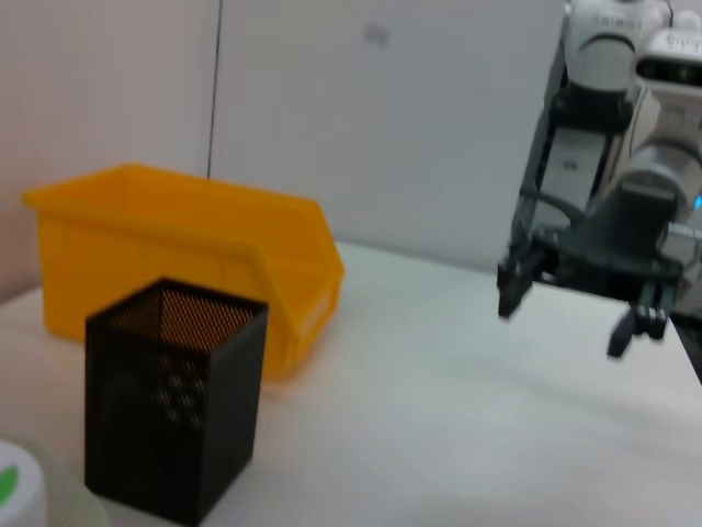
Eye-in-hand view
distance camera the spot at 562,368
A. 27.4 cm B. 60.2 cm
B. 60.2 cm
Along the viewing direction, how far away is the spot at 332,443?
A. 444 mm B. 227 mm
A. 444 mm
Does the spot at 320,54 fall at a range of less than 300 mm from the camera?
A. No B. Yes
A. No
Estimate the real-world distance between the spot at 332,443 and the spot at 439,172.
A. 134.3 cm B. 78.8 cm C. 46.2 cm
C. 46.2 cm
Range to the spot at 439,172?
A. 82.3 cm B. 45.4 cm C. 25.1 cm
A. 82.3 cm
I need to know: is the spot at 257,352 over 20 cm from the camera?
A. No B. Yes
B. Yes
